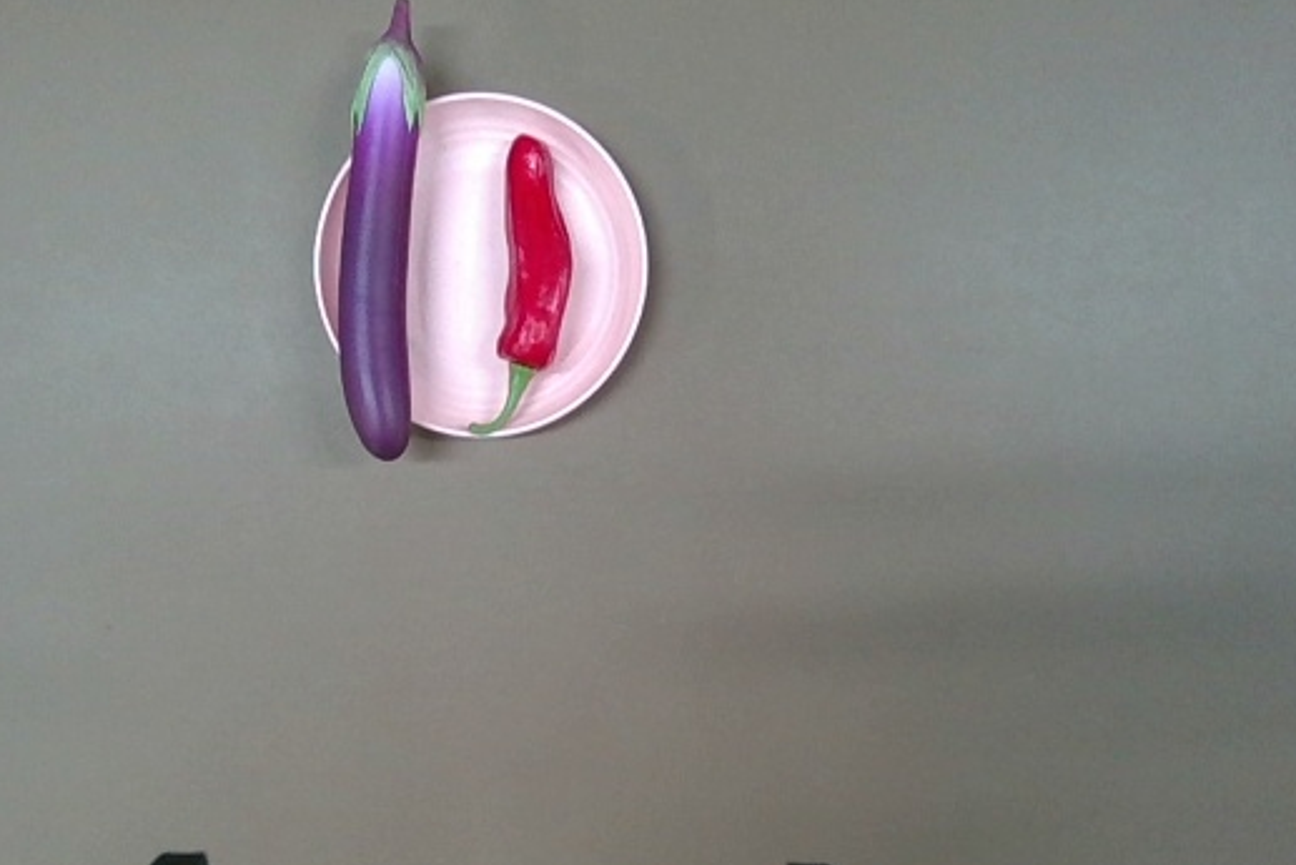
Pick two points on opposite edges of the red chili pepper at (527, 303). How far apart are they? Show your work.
Real span ≈ 15.3 cm
Edges: (514, 411), (548, 148)
Span in pixels = √((548 - 514)² + (411 - 148)²) = 265 px
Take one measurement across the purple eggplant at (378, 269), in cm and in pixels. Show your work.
Real span ≈ 23.0 cm
Edges: (370, 449), (389, 25)
Span in pixels = √((389 - 370)² + (449 - 25)²) = 424 px
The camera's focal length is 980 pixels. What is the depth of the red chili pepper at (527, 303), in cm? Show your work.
Depth = focal length × real span / span in pixels = 980 × 15.3 / 265 = 56.6 cm
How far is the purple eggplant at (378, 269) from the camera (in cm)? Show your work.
Depth = focal length × real span / span in pixels = 980 × 23.0 / 424 = 53.2 cm
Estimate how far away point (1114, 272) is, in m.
0.585
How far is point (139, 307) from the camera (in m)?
0.606
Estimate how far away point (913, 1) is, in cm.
56.4
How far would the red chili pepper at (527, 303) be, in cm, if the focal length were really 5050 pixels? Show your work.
Depth = focal length × real span / span in pixels = 5050 × 15.3 / 265 = 291.6 cm
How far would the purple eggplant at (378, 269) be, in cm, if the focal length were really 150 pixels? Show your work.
Depth = focal length × real span / span in pixels = 150 × 23.0 / 424 = 8.1 cm
